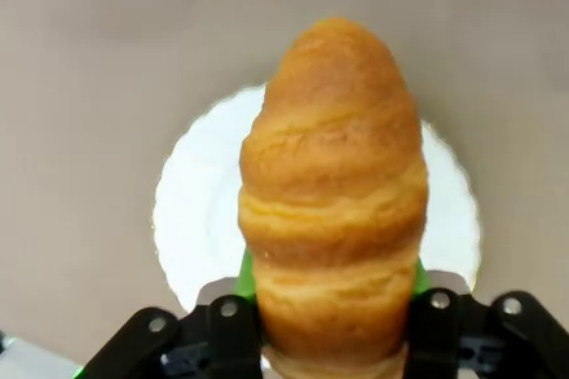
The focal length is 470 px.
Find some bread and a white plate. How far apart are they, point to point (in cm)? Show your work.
Bread: at (334, 193), depth ~ 9.7 cm
White plate: at (198, 238), depth ~ 31.1 cm
Offset across the image ~ 10.5 cm
Depth offset = 31.1 - 9.7 = 21.4 cm
Straight-line distance = sqrt(offset across the image**2 + depth offset**2) = sqrt(10.5**2 + 21.4**2) = 23.8 cm
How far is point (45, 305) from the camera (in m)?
0.381
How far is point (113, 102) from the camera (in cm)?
31.4
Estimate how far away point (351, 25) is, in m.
0.105
